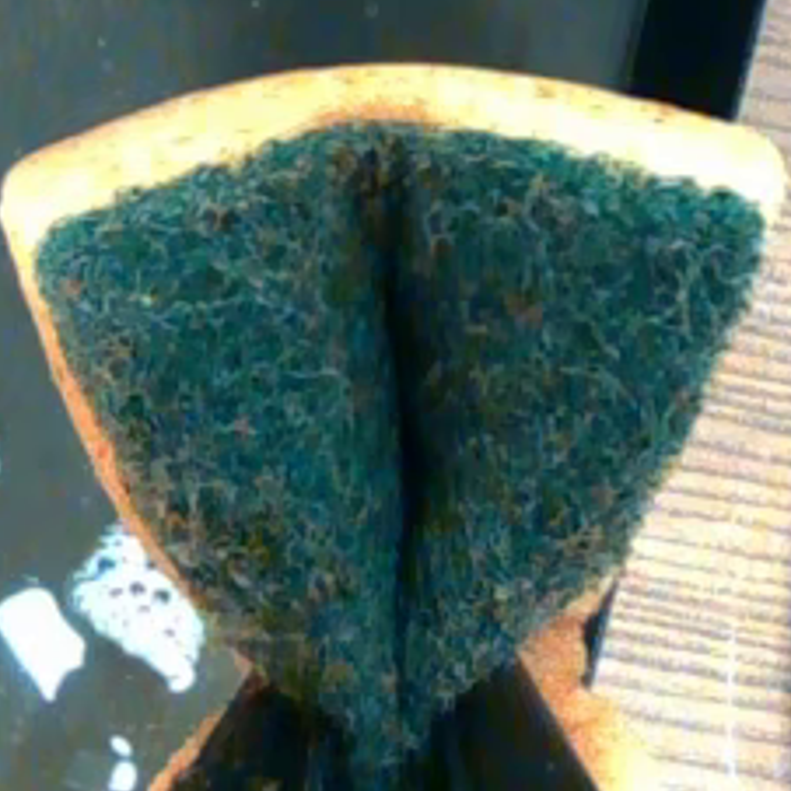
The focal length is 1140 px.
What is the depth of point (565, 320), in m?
0.076
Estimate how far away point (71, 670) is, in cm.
21.0
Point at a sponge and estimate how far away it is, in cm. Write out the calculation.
Position in the image: (386, 274)
Endpoints: (158, 558), (777, 195)
Span in pixels = sqrt((777 - 158)^2 + (558 - 195)^2) = 718 px
Real span: about 4.8 cm
Distance = focal length * real span / span in pixels = 1140 * 4.8 / 718 = 7.6 cm
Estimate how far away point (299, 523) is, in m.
0.074
